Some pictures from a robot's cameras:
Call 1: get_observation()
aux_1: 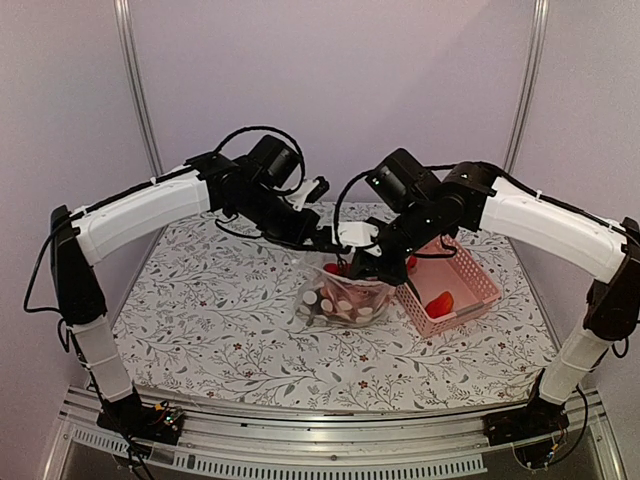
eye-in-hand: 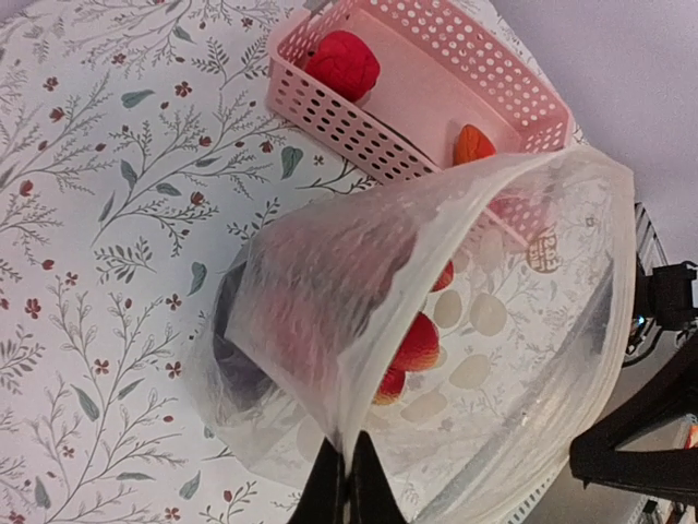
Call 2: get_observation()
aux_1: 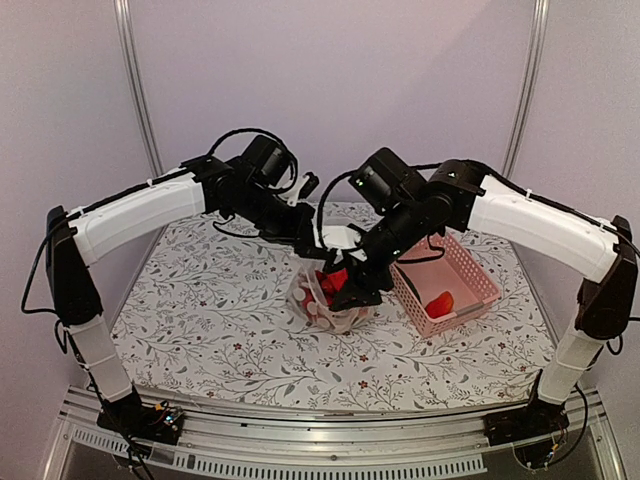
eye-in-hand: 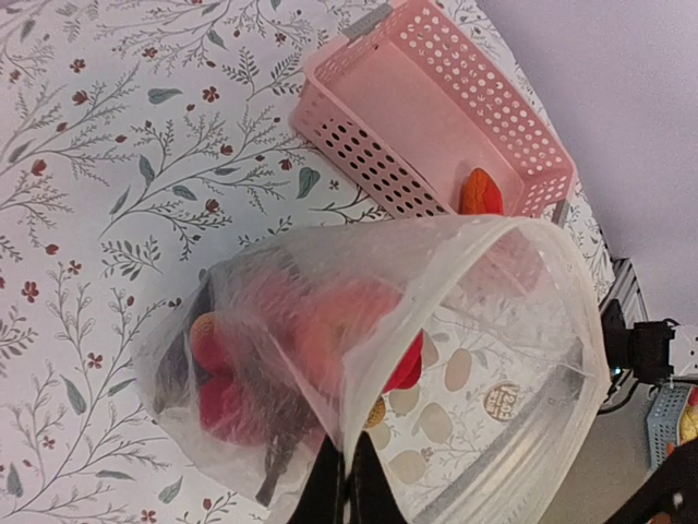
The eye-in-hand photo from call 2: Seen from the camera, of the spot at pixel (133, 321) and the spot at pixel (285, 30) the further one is the spot at pixel (285, 30).
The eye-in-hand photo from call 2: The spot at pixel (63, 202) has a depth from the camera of 245 millimeters.
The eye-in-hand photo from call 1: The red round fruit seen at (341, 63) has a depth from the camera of 291 millimeters.
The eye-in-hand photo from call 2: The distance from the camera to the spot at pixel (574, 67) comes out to 481 millimeters.
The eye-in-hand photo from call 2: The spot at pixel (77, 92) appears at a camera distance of 257 millimeters.
